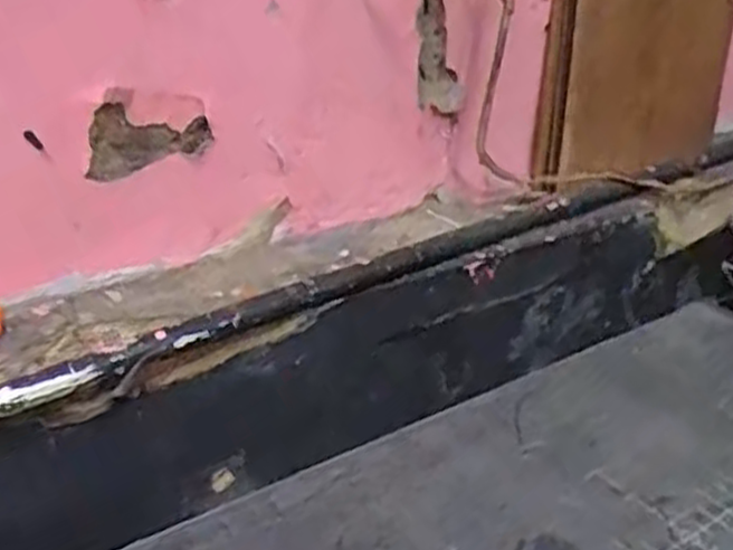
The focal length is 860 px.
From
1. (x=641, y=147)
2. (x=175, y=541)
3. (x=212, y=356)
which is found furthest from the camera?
(x=641, y=147)

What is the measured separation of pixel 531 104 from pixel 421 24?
18.5cm

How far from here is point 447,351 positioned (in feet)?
2.903

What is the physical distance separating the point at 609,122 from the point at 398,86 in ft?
1.004

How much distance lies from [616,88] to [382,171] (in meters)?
0.322

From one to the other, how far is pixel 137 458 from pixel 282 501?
1.348 ft

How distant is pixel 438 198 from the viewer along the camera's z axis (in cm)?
94.2

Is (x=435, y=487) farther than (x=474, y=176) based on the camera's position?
No

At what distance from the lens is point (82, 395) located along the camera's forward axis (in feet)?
2.163

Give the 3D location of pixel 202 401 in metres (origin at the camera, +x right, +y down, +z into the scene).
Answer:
(-0.143, 0.110, 0.746)

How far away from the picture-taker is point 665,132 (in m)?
1.106

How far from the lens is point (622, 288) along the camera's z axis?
40.63 inches

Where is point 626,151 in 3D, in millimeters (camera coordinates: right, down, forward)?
(317, -151, 1069)

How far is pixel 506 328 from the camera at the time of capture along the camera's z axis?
36.60 inches

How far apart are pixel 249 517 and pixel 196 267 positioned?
46.6 cm

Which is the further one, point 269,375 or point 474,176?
point 474,176

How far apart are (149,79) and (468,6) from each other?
1.137 ft

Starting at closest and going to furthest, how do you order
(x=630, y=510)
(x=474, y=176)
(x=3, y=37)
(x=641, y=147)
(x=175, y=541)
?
(x=175, y=541) → (x=630, y=510) → (x=3, y=37) → (x=474, y=176) → (x=641, y=147)

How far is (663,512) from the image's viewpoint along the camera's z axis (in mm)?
392

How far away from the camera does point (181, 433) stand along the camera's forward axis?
29.67 inches

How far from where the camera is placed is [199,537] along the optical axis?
35.0cm

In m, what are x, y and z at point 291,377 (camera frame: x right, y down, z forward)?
(-0.070, 0.094, 0.792)

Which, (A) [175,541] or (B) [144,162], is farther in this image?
(B) [144,162]
